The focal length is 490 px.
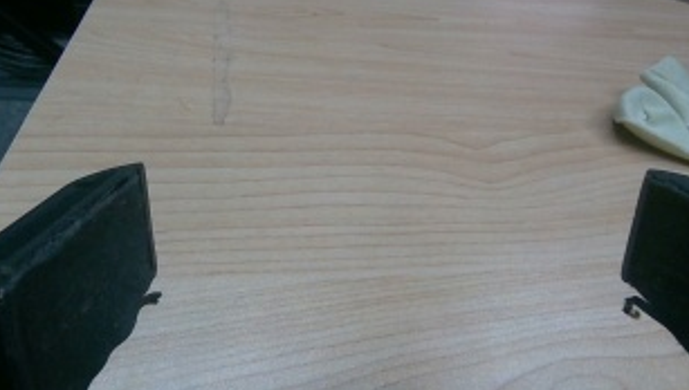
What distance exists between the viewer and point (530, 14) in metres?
0.40

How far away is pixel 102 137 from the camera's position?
0.20 m

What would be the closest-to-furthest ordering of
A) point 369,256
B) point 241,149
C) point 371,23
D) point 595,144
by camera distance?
point 369,256 < point 241,149 < point 595,144 < point 371,23

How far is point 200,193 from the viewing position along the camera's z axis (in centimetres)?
18.5

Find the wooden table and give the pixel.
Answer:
(373, 158)

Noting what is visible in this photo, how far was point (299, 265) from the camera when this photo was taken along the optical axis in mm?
165

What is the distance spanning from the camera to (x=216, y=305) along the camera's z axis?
14.9cm

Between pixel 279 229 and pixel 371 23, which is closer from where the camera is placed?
pixel 279 229

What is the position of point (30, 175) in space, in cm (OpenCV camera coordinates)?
(-11.7, -0.7, 18.0)

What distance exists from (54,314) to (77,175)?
140 mm

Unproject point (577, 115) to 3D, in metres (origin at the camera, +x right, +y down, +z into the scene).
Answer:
(0.132, -0.045, 0.272)

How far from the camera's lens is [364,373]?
139mm

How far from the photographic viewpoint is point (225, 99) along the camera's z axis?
0.24 meters

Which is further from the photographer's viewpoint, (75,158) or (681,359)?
(75,158)

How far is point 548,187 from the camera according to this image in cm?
21.7

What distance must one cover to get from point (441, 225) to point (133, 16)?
0.769ft

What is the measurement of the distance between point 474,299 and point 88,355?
12.4cm

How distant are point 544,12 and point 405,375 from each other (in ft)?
1.22
